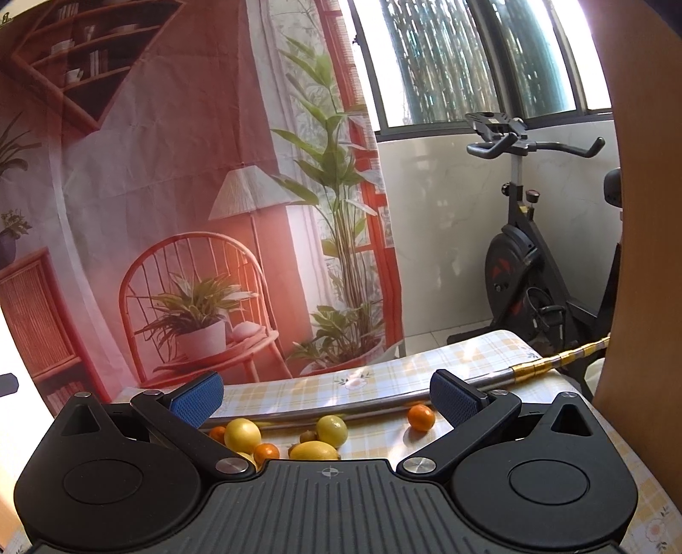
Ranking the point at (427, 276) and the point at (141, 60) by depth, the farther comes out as the point at (427, 276).
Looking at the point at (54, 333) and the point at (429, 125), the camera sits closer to the point at (54, 333).
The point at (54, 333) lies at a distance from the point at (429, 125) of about 1.718 m.
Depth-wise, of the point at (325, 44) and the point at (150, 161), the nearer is the point at (150, 161).
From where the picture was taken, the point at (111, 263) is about 0.642 m away.
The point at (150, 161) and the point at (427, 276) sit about 1.290 m from each other.
